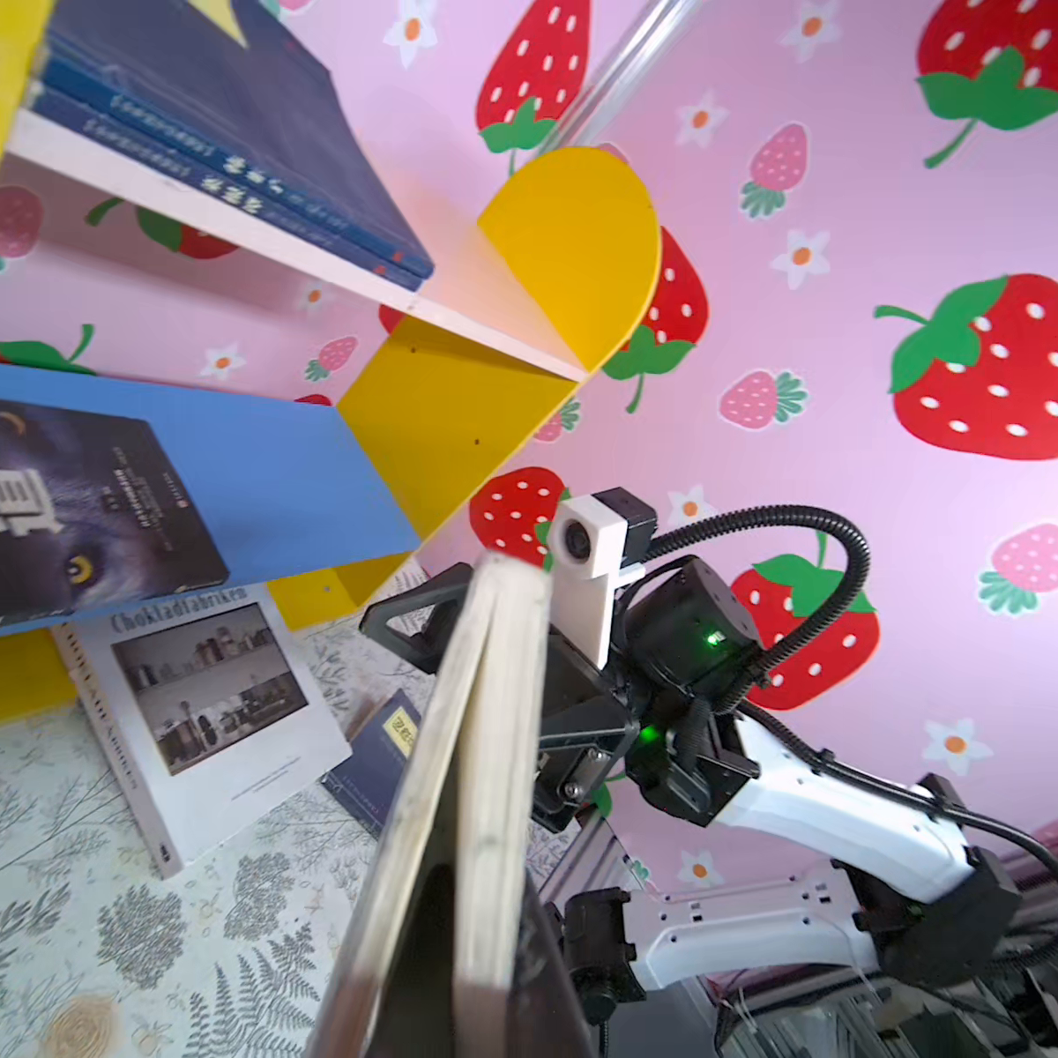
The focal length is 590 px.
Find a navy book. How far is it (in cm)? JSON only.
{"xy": [55, 104], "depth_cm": 16.0}
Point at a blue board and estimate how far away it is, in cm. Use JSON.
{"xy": [296, 504], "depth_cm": 57.3}
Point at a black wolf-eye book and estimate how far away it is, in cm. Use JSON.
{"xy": [38, 512], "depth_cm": 37.0}
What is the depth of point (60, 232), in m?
0.550
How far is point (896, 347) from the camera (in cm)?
65.4
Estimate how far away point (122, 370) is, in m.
0.704
